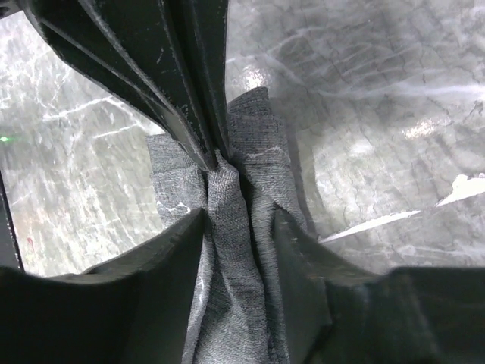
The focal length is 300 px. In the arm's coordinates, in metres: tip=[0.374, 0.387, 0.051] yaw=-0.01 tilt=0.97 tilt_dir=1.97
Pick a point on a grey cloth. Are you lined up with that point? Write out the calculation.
Grey cloth: at (236, 322)
Where the gripper would land if lowered straight down: (237, 217)
Gap right in the image: about 0.000 m
Gap up in the image: about -0.054 m
Image right, in the arm's axes = (cos(yaw), sin(yaw)) = (cos(-0.01), sin(-0.01)) = (1.000, -0.010)
Image up, in the arm's axes = (-sin(yaw), cos(yaw)) = (0.010, 1.000)
Move = gap right * image right + gap up * image up = 0.000 * (1.000, -0.010) + (-0.054) * (0.010, 1.000) = (-0.001, -0.054) m
New position = tip + move = (0.374, 0.387) + (-0.001, -0.054) = (0.373, 0.333) m
Distance to move = sqrt((-0.001)^2 + (-0.054)^2) = 0.054 m
Lined up (within 0.02 m)? 0.054 >= 0.02, so no
